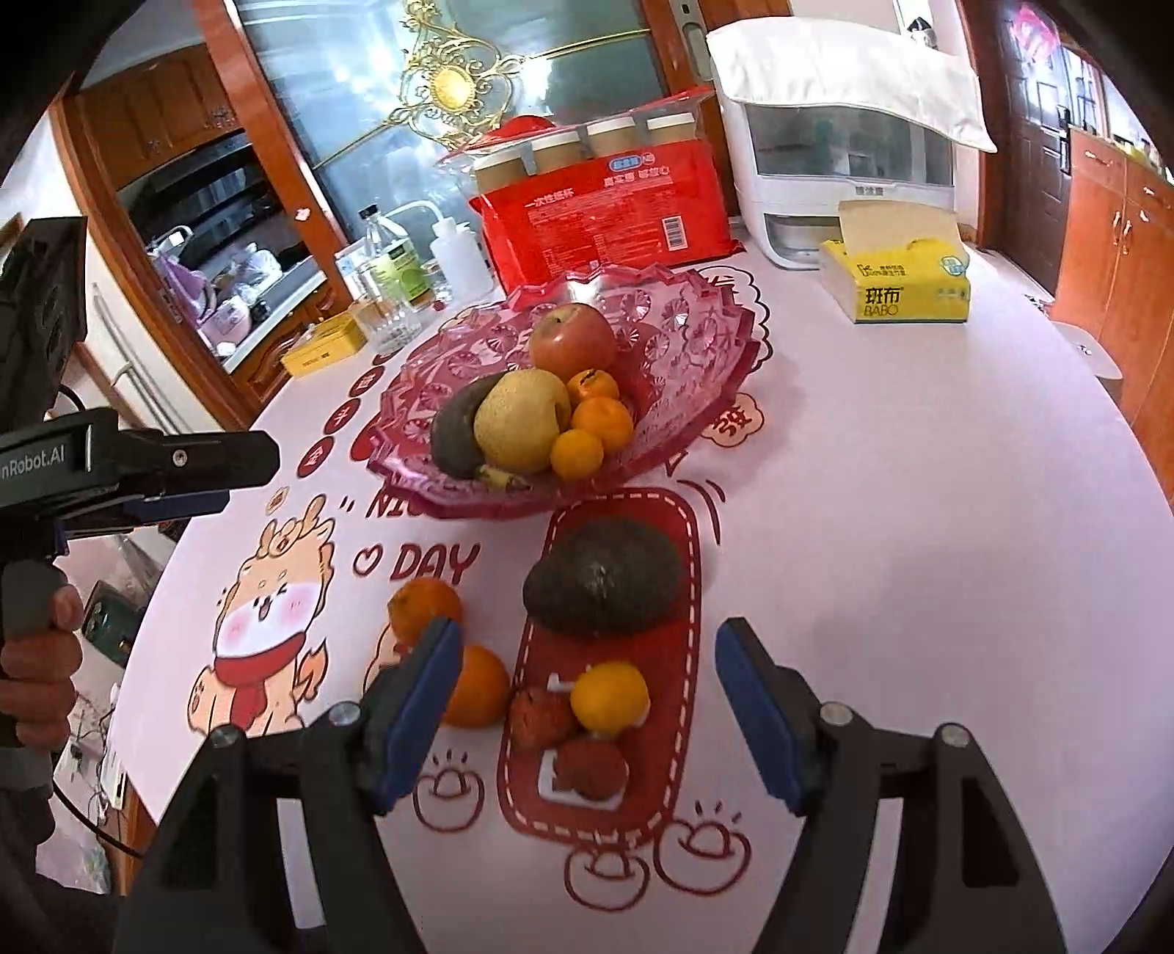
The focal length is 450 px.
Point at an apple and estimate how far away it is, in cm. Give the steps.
Position in the image: (572, 339)
Endpoints: (530, 353), (610, 328)
Apparent span = sqrt((610 - 530)^2 + (353 - 328)^2) = 84 px
True span: about 6.4 cm
Depth = focal length * true span / apparent span = 450 * 6.4 / 84 = 34.3 cm
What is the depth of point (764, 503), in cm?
24.9
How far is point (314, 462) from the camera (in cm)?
43.9
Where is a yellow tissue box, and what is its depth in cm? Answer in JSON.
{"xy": [336, 339], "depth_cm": 59.5}
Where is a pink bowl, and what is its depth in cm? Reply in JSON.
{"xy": [687, 346], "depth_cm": 31.1}
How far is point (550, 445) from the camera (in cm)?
27.2
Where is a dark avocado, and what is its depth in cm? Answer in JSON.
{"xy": [613, 577], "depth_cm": 19.3}
